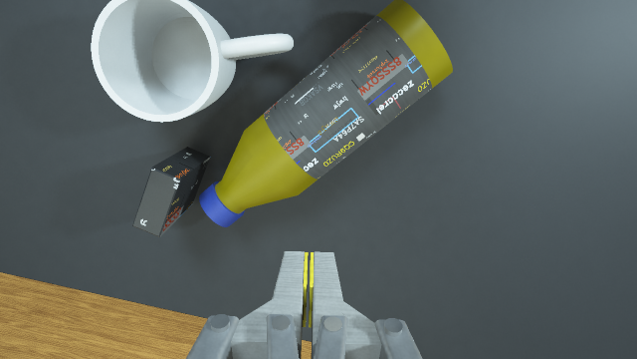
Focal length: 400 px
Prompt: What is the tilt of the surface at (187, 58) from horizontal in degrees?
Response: 0 degrees

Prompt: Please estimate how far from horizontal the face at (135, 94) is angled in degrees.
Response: 88 degrees

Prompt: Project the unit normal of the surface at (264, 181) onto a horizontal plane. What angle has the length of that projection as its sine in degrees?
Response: 25 degrees

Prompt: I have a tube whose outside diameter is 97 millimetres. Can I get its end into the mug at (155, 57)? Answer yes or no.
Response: no

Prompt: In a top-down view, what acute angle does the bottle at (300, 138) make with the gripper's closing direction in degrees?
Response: 42 degrees

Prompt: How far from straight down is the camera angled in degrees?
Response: 16 degrees

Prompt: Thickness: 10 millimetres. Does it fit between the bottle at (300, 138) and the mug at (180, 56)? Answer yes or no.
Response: yes

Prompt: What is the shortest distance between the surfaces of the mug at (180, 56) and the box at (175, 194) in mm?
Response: 27 millimetres

